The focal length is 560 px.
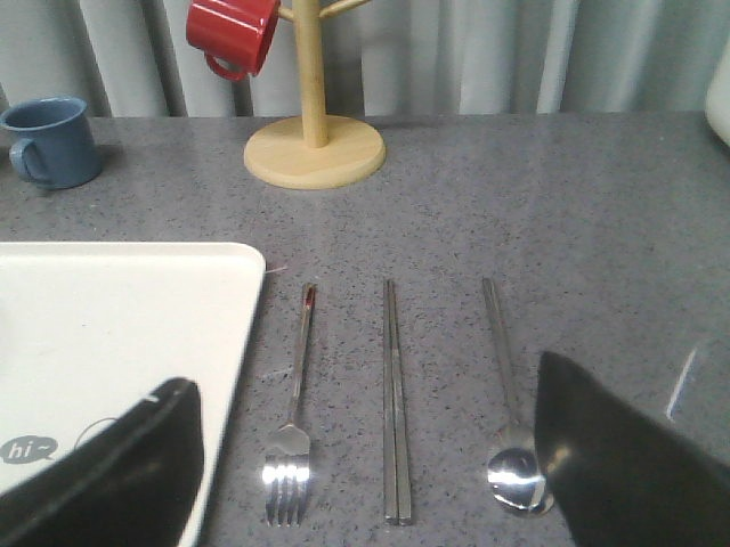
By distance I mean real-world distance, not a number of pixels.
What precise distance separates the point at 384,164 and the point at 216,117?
0.234 meters

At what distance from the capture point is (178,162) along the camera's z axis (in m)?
0.592

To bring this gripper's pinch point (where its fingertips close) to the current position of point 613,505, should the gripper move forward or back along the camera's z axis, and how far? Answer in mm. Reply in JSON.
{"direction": "back", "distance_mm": 31}

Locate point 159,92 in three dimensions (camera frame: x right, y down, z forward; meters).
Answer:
(-0.247, -0.205, 0.691)

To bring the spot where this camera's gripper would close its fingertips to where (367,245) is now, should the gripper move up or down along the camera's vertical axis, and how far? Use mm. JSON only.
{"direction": "up", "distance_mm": 44}

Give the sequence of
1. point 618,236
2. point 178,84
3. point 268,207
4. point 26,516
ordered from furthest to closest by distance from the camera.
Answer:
point 178,84 > point 268,207 > point 618,236 > point 26,516

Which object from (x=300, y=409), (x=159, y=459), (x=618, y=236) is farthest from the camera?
(x=618, y=236)

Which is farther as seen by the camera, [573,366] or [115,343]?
[115,343]

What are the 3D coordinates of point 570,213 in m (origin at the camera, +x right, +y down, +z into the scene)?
(0.186, -0.042, 0.501)

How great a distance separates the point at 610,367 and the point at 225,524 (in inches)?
9.83

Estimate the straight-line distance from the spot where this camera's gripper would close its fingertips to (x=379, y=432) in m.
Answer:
0.223

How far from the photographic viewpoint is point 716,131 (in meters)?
0.579

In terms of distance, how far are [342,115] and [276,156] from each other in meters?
0.167

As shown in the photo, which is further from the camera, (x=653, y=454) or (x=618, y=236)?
(x=618, y=236)

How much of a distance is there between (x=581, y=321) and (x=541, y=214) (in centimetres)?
13.5

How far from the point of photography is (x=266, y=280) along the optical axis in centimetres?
43.7

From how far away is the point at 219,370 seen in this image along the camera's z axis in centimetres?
36.4

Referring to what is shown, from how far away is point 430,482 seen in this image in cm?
30.3

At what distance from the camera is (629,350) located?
1.225ft

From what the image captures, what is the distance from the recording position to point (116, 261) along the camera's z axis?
0.456 m

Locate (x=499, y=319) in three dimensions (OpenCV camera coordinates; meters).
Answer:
(0.097, 0.042, 0.397)

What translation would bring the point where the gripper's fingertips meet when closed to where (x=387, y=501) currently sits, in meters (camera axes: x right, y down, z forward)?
(0.010, 0.094, 0.178)

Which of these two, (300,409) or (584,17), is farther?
(584,17)

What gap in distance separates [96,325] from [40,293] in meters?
0.064

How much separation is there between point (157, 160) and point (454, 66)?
0.350 m

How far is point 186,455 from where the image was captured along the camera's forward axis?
10.3cm

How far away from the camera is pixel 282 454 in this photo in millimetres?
308
